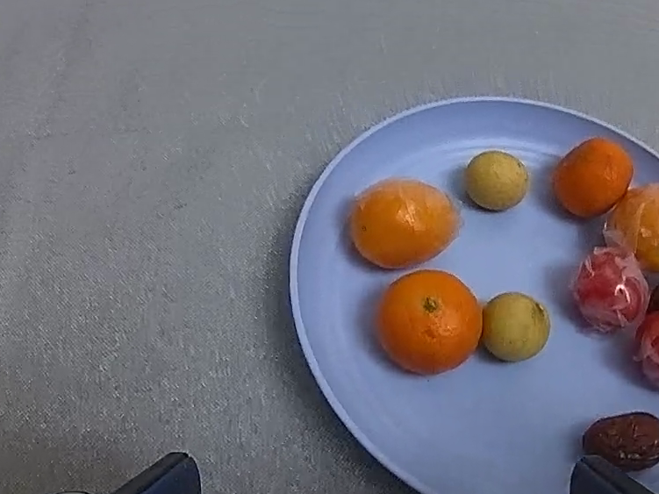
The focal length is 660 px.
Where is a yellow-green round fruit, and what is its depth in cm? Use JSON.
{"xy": [512, 318], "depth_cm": 23.6}
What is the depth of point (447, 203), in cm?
25.9
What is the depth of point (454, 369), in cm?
24.6
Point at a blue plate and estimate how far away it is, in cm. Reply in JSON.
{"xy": [483, 438], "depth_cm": 23.4}
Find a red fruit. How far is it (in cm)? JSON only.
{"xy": [610, 291], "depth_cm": 24.6}
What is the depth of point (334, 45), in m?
0.34
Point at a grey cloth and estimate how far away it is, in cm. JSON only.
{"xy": [5, 192], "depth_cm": 26.6}
